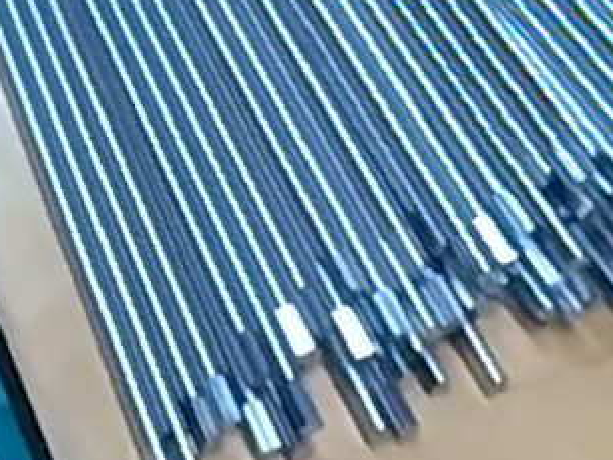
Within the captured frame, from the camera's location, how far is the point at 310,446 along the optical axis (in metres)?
0.405

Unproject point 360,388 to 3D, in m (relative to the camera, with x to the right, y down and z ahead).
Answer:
(0.016, 0.048, 0.413)

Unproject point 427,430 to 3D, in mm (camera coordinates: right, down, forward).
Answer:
(35, 60, 410)

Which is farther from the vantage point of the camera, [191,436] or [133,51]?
[133,51]

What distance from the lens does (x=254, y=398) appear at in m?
0.406

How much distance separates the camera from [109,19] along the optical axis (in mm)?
493

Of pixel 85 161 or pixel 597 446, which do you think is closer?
pixel 597 446

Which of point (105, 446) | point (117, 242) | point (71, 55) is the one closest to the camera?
point (105, 446)

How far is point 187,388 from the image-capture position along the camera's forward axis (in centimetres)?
41.0

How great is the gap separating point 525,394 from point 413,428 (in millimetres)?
36

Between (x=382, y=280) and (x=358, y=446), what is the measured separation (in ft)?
0.172

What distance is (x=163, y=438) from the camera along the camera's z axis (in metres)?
0.400

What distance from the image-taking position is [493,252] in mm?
431

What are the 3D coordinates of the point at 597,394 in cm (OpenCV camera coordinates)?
(8.7, 4.9, 42.3)

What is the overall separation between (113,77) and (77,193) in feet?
0.182

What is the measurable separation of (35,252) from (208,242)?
5.7cm

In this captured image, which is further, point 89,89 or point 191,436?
point 89,89

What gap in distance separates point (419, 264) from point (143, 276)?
3.43 inches

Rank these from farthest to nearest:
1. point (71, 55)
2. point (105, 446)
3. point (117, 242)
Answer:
point (71, 55)
point (117, 242)
point (105, 446)

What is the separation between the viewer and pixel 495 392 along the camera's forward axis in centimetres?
41.9

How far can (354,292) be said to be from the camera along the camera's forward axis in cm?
42.2

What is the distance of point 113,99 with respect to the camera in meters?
0.471

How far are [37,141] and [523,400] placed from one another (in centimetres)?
18.0
